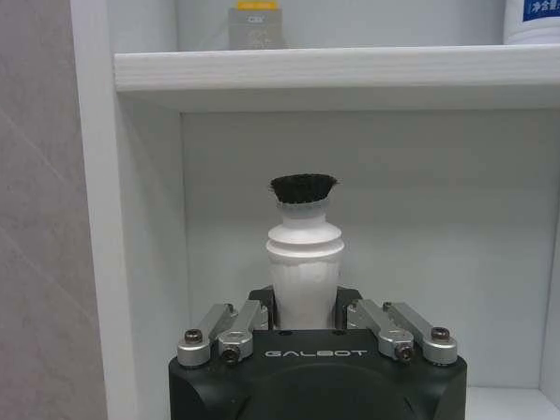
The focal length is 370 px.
**Depth of the spot at (167, 183) from the viewer?**
23.2 cm.

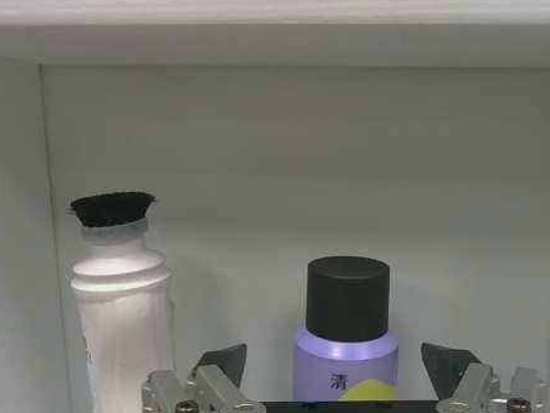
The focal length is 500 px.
**Depth of the spot at (281, 15) from the viewer?**
15.4 cm.

